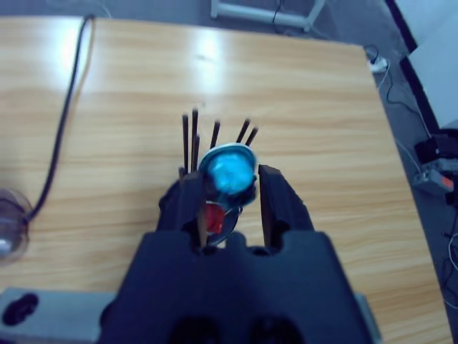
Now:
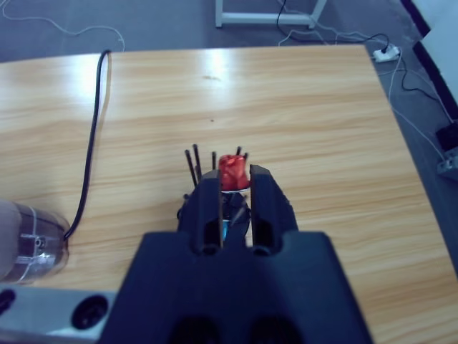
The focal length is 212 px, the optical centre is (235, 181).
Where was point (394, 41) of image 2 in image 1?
[383, 53]
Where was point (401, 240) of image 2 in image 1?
[388, 244]
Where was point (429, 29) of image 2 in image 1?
[416, 46]
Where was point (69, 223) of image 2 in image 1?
[31, 205]
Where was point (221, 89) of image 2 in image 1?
[215, 73]
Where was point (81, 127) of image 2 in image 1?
[52, 97]
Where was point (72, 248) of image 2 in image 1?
[33, 234]
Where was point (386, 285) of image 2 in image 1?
[372, 289]
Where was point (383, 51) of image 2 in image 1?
[372, 62]
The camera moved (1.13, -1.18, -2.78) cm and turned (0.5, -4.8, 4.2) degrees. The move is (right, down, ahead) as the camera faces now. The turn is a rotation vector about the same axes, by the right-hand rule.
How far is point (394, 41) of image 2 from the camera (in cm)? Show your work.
Match in image 1: (383, 53)
Lens distortion: too large to triangulate
Estimated depth ≈ 168.9 cm
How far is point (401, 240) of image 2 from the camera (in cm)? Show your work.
Match in image 1: (388, 244)
Lens distortion: small
Corrected for the turn = (388, 244) rotated by (-0.5, 4.8, -4.2) degrees = (422, 238)
Shift in x = 422 − 401 = 21 px
Pixels from centre = 422 − 235 = 187 px
Depth = (focal length × move right − pixels from centre × move ahead) / shift = (212 × 1.13 − 187 × (-2.78)) / 21 = (239.56 − (-519.86)) / 21 = 759.42 / 21 = 36.2 cm
